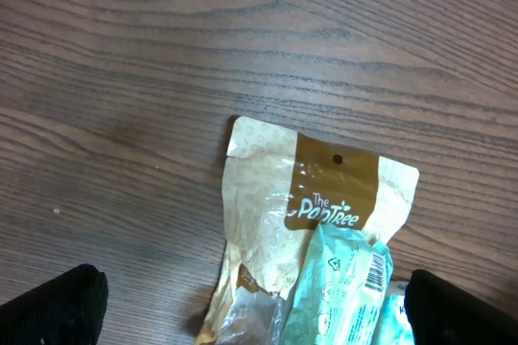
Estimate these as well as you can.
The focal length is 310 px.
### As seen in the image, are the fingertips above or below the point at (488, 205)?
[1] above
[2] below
2

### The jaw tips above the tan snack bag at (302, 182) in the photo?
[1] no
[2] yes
1

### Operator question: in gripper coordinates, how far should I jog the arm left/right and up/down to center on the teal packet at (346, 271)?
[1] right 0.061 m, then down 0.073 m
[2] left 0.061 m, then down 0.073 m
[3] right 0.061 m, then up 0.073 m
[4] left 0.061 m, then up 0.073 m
1

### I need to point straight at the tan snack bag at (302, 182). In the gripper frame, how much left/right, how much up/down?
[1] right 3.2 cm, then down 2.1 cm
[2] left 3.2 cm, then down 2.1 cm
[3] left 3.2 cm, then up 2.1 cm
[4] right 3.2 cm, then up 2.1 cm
1

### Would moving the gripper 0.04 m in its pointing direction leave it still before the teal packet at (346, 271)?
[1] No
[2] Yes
2

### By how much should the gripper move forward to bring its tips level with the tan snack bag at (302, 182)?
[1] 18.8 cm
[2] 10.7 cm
2

